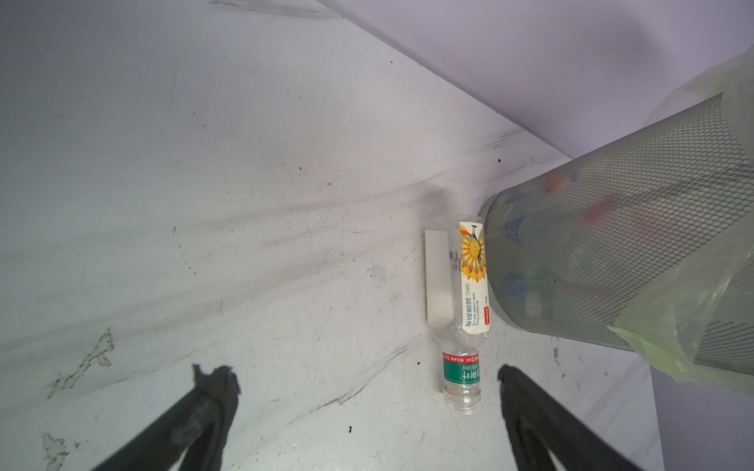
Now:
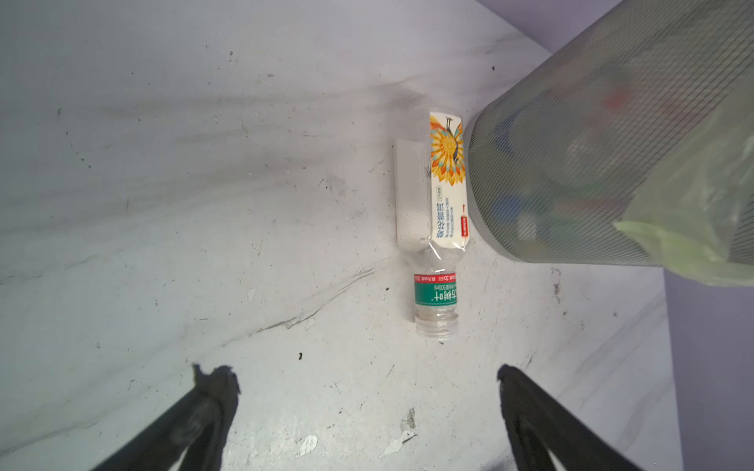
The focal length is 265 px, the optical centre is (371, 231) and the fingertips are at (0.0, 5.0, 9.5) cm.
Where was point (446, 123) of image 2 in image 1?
[472, 230]
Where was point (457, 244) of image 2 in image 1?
[481, 331]
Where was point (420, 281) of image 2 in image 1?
[449, 360]
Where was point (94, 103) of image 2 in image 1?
[199, 219]
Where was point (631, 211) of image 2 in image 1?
[621, 320]
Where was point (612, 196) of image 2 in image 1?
[602, 285]
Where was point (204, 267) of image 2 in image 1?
[277, 354]
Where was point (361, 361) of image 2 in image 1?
[398, 431]
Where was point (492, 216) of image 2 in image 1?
[502, 294]
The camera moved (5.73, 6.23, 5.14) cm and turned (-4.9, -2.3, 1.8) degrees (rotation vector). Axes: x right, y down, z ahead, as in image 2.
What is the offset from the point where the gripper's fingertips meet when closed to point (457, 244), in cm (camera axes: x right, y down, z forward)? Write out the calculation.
In image 1: (481, 331)
Lens distortion: small, but non-square pixels can throw off triangulation
Depth by eye ≈ 24.1 cm
Right of the camera = (x - centre x) * depth / focal length = (457 - 371) * 24.1 / 265 = 7.8 cm
Down from the camera = (y - centre y) * depth / focal length = (244 - 231) * 24.1 / 265 = 1.2 cm
Offset = (right, down, depth) - fingertips = (7.8, 1.2, 24.1) - (0.0, 5.0, 9.5) = (7.8, -3.8, 14.6) cm
Between the fingers? no
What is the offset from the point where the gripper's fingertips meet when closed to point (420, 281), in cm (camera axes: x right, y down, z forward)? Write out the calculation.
In image 1: (449, 360)
Lens distortion: small, but non-square pixels can throw off triangulation
Depth by eye ≈ 25.0 cm
Right of the camera ≈ 4.6 cm
Down from the camera ≈ 4.4 cm
Offset = (right, down, depth) - fingertips = (4.6, 4.4, 25.0) - (0.0, 5.0, 9.5) = (4.6, -0.6, 15.5) cm
Between the fingers? no
